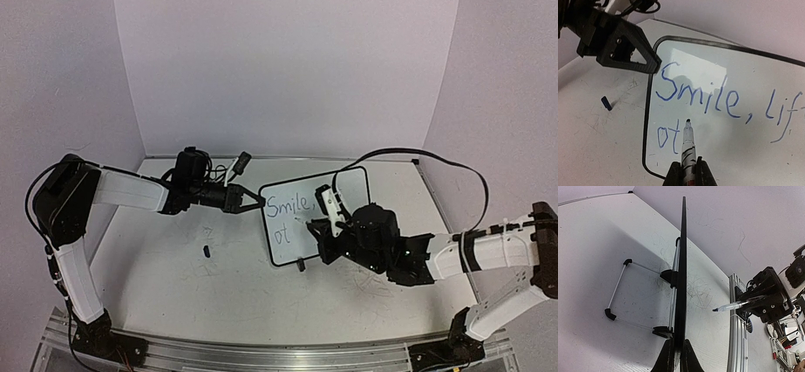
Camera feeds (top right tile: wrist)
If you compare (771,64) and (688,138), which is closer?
(688,138)

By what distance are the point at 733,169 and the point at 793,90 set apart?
126mm

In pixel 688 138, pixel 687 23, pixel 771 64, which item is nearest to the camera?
pixel 688 138

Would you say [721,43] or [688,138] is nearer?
[688,138]

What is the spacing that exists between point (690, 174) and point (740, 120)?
0.364 feet

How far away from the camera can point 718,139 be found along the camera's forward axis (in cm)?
18.9

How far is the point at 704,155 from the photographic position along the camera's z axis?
20.1 cm

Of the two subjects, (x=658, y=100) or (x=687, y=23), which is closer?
(x=658, y=100)

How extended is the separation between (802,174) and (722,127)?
0.14 meters

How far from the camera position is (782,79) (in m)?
0.15

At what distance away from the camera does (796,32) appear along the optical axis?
40.3cm

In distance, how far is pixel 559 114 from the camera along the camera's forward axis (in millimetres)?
349

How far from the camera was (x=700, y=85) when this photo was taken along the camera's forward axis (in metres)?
0.18

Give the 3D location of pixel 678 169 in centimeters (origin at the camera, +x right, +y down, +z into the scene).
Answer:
(-0.2, 4.5, 8.8)

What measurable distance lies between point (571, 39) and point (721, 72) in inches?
24.02

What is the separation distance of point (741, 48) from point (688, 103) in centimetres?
8.8

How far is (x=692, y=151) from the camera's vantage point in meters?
0.10

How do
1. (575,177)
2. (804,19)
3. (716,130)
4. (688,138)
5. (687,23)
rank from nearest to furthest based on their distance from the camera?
(688,138)
(716,130)
(575,177)
(804,19)
(687,23)

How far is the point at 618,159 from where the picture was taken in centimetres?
27.4

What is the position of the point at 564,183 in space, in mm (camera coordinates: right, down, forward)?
(-238, 182, 229)

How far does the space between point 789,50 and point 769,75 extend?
0.43m

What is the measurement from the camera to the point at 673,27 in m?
0.67

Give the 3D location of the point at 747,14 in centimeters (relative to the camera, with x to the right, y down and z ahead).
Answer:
(23.5, -27.8, 48.9)
